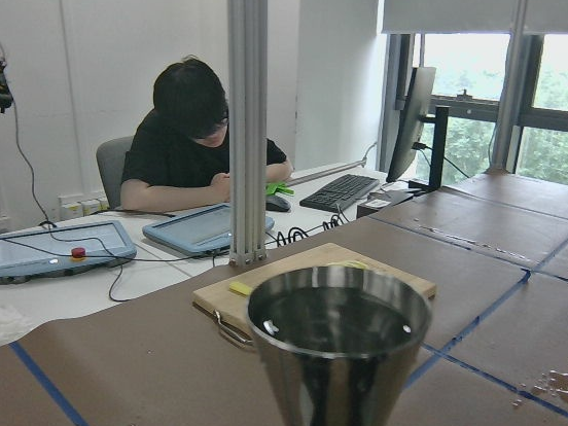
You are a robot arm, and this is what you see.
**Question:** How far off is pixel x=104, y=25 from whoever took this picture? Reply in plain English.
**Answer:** The camera is 249.7 centimetres from pixel x=104, y=25.

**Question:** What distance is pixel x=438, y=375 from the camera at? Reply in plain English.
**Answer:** Maybe 59.5 centimetres.

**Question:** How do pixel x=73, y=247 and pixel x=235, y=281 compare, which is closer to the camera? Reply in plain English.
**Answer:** Pixel x=235, y=281 is closest.

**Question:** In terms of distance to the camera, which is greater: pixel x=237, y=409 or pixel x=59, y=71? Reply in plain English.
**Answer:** I'd go with pixel x=59, y=71.

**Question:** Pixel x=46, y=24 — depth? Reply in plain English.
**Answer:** 229.9 centimetres.

